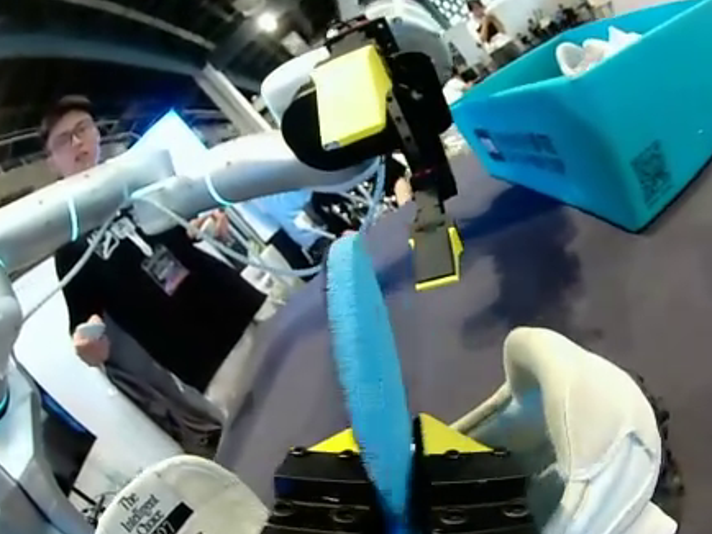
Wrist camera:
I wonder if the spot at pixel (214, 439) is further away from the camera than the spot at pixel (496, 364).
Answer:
yes
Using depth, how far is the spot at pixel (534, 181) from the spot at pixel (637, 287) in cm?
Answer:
Approximately 22.6 centimeters.
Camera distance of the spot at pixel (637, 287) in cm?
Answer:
It's about 18.5 centimeters away.
